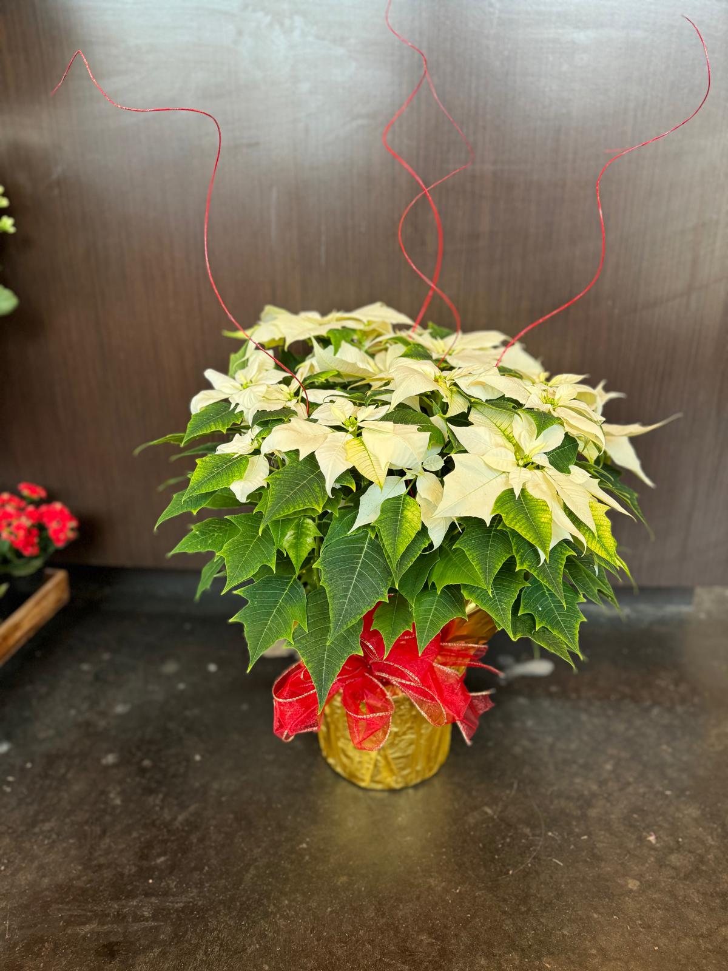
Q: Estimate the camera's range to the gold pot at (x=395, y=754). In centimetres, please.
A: 108.0 cm
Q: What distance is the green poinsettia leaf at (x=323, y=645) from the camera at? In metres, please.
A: 0.925 m
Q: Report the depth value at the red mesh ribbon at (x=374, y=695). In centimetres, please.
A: 100.3 cm
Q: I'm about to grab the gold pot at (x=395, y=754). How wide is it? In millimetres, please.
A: 144 mm
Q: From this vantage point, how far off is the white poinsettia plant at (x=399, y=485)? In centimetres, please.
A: 88.5 cm
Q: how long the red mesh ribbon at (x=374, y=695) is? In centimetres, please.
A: 22.5 cm
